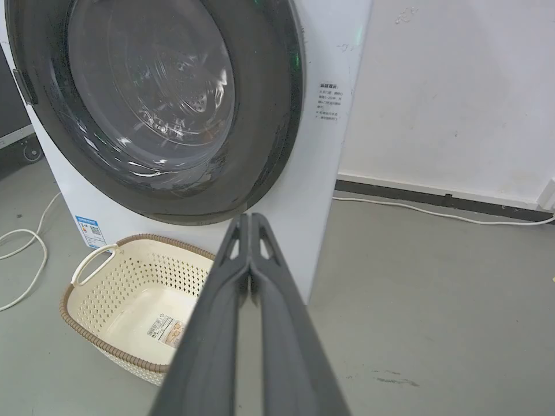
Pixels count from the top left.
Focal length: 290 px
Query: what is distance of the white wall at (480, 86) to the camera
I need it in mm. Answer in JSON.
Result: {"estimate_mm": 805}
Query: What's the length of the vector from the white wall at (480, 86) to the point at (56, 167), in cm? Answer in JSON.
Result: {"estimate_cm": 108.8}
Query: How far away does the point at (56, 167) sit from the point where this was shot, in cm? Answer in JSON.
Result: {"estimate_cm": 57.2}
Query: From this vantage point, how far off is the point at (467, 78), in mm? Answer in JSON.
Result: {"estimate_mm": 798}
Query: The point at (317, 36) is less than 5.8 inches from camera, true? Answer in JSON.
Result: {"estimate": false}
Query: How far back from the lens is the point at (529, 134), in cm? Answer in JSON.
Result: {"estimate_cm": 85.4}
